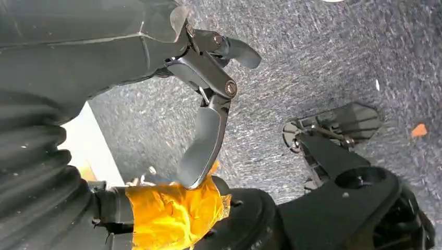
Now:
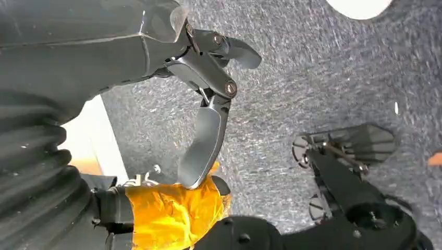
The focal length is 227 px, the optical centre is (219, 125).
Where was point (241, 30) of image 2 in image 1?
[222, 23]
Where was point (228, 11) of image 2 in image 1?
[208, 5]
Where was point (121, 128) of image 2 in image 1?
[112, 134]
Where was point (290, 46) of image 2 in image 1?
[271, 35]
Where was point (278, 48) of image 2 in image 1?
[259, 38]
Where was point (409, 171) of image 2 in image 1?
[395, 145]
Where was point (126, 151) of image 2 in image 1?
[119, 156]
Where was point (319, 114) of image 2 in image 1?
[306, 99]
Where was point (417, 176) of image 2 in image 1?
[403, 148]
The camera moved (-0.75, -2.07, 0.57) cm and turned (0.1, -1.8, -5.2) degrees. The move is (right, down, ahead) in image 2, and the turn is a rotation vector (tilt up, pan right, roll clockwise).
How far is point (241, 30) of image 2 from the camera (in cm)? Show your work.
Same point in image 1: (222, 23)
Lens distortion: small
Corrected for the turn = (222, 23) rotated by (-0.1, 1.8, 5.2) degrees = (238, 24)
Shift in y = 24 - 30 = -6 px, too small to triangulate
Depth by eye: about 73.4 cm
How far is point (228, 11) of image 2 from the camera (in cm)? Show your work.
Same point in image 1: (208, 5)
Lens distortion: small
Corrected for the turn = (208, 5) rotated by (-0.1, 1.8, 5.2) degrees = (226, 5)
Shift in y = 5 - 11 = -6 px, too small to triangulate
Depth by eye: about 75.6 cm
